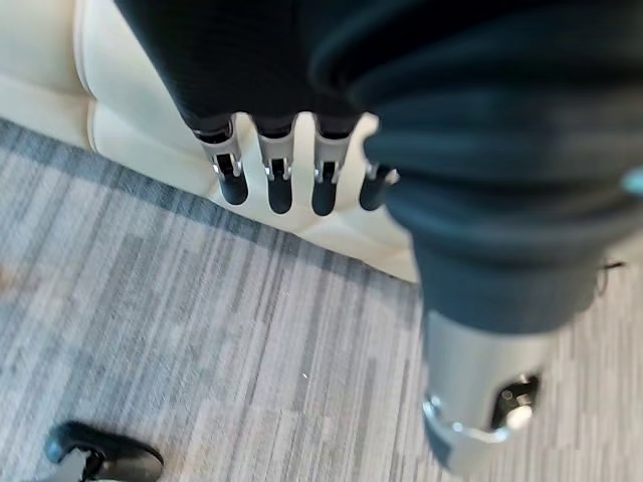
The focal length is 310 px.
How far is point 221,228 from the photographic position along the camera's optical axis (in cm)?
66.6

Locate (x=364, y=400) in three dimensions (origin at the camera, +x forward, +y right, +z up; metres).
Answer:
(0.752, 0.086, -0.335)

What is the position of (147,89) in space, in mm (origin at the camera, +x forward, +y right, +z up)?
(359, -205, 193)

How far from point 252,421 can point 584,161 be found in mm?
704

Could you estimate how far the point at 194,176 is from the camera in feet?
1.855

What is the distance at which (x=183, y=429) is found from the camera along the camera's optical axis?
0.576 m

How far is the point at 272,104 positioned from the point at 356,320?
0.722 m

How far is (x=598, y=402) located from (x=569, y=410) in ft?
0.695

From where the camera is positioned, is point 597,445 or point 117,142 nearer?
point 117,142

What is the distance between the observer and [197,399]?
23.43 inches

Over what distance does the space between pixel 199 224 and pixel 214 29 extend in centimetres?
63.2

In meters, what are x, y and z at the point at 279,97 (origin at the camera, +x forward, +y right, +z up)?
(0.083, -0.013, 0.042)

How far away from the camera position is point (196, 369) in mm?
602

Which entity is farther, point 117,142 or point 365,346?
point 365,346

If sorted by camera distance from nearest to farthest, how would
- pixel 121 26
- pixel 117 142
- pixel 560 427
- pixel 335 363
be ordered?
pixel 121 26 → pixel 117 142 → pixel 335 363 → pixel 560 427

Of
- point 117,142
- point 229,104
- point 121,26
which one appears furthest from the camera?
point 117,142

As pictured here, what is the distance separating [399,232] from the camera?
1.989ft

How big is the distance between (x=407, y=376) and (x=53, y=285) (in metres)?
0.770

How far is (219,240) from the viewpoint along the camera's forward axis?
2.164 feet

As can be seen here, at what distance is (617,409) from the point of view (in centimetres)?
127.8

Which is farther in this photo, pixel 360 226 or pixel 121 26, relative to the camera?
pixel 360 226

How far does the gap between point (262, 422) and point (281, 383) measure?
0.081 m

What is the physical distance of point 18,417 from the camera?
478 mm
